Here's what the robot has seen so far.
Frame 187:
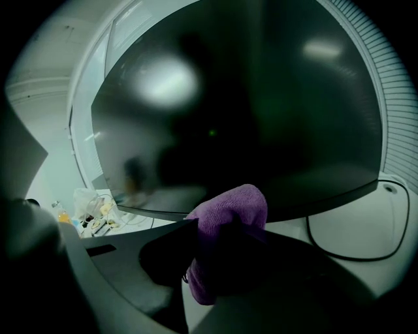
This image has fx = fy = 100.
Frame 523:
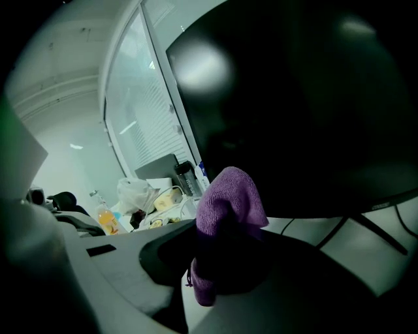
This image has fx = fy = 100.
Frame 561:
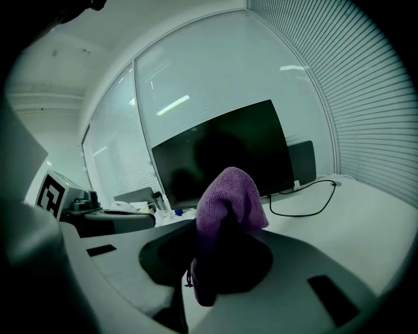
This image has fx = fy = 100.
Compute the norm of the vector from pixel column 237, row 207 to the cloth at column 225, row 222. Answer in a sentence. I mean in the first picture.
I'd say 16 mm.
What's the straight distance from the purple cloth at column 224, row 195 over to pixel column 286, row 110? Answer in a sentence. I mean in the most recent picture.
That's roughly 692 mm.
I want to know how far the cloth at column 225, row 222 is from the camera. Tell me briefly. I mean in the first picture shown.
About 79 mm from the camera.
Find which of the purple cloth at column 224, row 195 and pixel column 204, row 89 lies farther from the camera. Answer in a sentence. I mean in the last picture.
Pixel column 204, row 89 is the more distant one.
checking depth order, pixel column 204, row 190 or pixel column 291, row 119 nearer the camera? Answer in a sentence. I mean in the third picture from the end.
The closer one is pixel column 291, row 119.
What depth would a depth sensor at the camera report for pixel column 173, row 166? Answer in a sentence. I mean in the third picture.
I'd say 491 mm.
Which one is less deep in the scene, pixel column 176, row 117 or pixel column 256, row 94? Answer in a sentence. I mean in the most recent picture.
Pixel column 256, row 94 sits closer.
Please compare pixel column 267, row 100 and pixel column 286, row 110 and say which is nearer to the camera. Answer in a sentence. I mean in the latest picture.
Pixel column 267, row 100 sits closer.
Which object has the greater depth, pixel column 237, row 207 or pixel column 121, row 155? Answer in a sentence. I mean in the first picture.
Pixel column 121, row 155 is further away.
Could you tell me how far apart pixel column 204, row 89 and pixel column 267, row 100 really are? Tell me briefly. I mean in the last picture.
Approximately 407 mm.
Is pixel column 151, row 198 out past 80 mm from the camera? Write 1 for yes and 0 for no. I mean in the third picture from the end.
1
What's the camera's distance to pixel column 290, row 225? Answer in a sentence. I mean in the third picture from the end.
It's about 163 mm away.
